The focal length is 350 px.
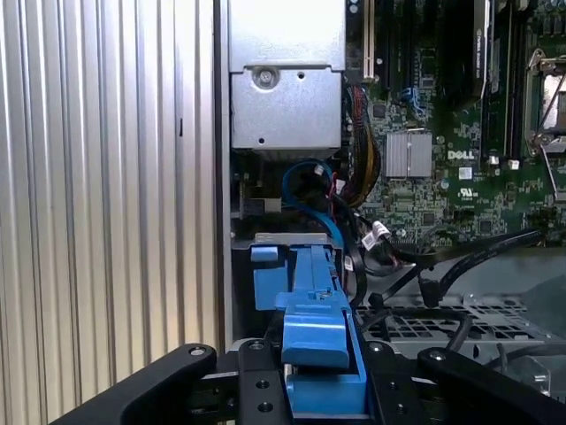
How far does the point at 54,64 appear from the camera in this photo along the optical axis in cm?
35.7

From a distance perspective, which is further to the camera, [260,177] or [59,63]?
[59,63]

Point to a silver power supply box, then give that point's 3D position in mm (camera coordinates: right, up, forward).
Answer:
(288,89), at (3, 72, 198)

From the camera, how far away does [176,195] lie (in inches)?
14.55

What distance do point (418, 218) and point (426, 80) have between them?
134mm

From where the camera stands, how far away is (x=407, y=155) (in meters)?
0.34

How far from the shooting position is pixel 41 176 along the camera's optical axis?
1.197ft

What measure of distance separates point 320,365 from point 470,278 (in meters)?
0.32

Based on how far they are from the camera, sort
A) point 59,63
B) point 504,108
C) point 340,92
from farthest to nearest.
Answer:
point 59,63, point 504,108, point 340,92

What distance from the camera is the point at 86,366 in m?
0.38

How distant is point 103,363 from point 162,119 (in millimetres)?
272

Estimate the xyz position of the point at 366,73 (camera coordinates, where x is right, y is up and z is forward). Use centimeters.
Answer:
(7.7, 13.3, 32.4)

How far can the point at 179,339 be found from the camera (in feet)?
1.24

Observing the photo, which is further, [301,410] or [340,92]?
[340,92]

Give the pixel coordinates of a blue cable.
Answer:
[324, 218]

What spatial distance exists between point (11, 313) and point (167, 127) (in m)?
0.27

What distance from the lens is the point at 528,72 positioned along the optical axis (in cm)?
33.3

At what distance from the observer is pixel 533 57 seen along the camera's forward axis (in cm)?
33.2

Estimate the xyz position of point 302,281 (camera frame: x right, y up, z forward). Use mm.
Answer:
(9, -30, 163)
